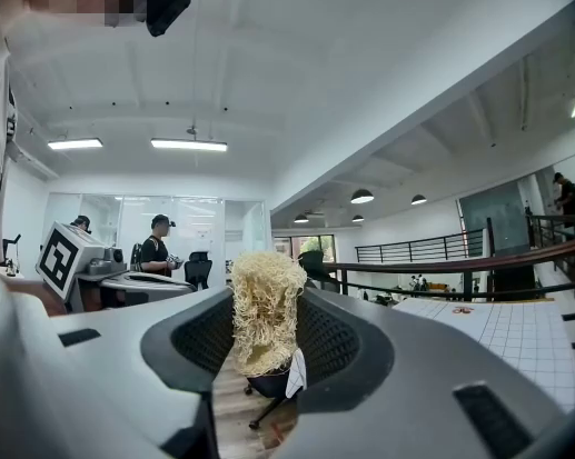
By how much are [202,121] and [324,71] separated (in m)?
2.29

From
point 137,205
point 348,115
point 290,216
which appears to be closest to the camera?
point 348,115

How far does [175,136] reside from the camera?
267.4 cm

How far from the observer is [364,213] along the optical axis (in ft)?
25.18

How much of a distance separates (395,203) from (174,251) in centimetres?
771.2

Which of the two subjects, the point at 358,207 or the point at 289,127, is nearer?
the point at 289,127

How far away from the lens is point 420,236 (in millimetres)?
5751

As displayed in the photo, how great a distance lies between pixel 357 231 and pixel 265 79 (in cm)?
789.3

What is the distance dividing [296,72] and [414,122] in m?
2.00

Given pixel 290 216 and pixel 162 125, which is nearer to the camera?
pixel 162 125

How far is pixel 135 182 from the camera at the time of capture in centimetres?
262.6

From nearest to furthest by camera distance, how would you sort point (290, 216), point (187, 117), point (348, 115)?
point (348, 115) < point (187, 117) < point (290, 216)

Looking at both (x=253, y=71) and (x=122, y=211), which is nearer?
(x=253, y=71)

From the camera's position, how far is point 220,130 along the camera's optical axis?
111.18 inches

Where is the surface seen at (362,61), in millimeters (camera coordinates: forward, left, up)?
(1279, -897, 1835)

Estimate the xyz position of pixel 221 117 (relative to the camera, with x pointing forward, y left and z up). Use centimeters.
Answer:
(256.1, 120.0, 207.4)

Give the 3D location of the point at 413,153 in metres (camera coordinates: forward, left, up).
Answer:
(4.306, -3.963, 2.215)

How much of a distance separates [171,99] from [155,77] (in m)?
0.51

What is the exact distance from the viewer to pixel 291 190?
3.03 m

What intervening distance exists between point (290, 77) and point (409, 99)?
6.475 feet

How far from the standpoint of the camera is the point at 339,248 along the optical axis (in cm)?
786.3

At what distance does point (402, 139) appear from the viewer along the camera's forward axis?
366.5 centimetres

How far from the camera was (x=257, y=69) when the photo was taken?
6.058ft
